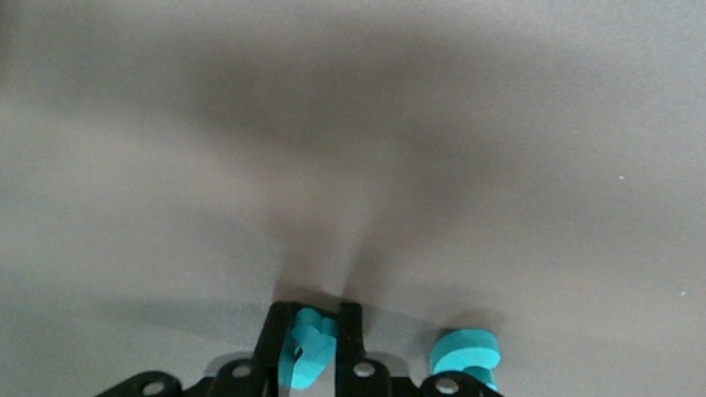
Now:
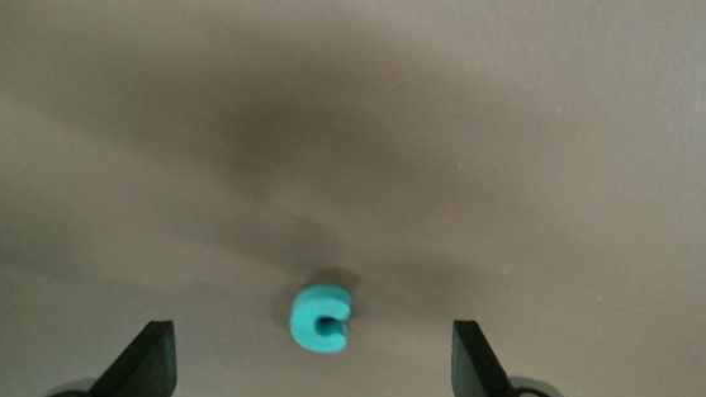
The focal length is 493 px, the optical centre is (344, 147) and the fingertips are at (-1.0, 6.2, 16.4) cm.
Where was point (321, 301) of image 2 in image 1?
[468, 350]
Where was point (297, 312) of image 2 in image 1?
[440, 364]
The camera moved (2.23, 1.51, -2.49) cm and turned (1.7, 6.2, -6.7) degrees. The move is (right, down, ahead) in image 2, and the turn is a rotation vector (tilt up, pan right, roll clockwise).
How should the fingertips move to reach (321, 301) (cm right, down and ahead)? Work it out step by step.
Match in image 1: (468, 350)
Lens distortion: small
Corrected for the turn = (468, 350) rotated by (-1.7, -6.2, 6.7) degrees = (389, 373)
Parallax in y = 373 − 301 = 72 px
Pixels from centre = 373 − 147 = 226 px
Depth = (focal length × move down − pixels from centre × move ahead) ÷ parallax = (493 × 1.51 − 226 × (-2.49)) ÷ 72 = (744.43 − (-562.74)) ÷ 72 = 1307.17 ÷ 72 = 18.2 cm
Right of the camera = (x − centre x) × depth ÷ focal length = (321 − 344) × 18.2 ÷ 493 = -0.8 cm
Down from the camera = (y − centre y) × depth ÷ focal length = (301 − 147) × 18.2 ÷ 493 = 5.7 cm
Offset = (right, down, depth) − fingertips = (-0.8, 5.7, 18.2) − (-1.0, 6.2, 16.4) = (0.2, -0.5, 1.8) cm
Between the fingers? no
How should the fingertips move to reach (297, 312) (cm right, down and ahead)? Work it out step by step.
Match in image 1: (440, 364)
Lens distortion: small
Corrected for the turn = (440, 364) rotated by (-1.7, -6.2, 6.7) degrees = (360, 386)
Parallax in y = 386 − 312 = 74 px
Pixels from centre = 386 − 147 = 239 px
Depth = (focal length × move down − pixels from centre × move ahead) ÷ parallax = (493 × 1.51 − 239 × (-2.49)) ÷ 74 = (744.43 − (-595.11)) ÷ 74 = 1339.54 ÷ 74 = 18.1 cm
Right of the camera = (x − centre x) × depth ÷ focal length = (297 − 344) × 18.1 ÷ 493 = -1.7 cm
Down from the camera = (y − centre y) × depth ÷ focal length = (312 − 147) × 18.1 ÷ 493 = 6.1 cm
Offset = (right, down, depth) − fingertips = (-1.7, 6.1, 18.1) − (-1.0, 6.2, 16.4) = (-0.7, -0.1, 1.7) cm
Between the fingers? no
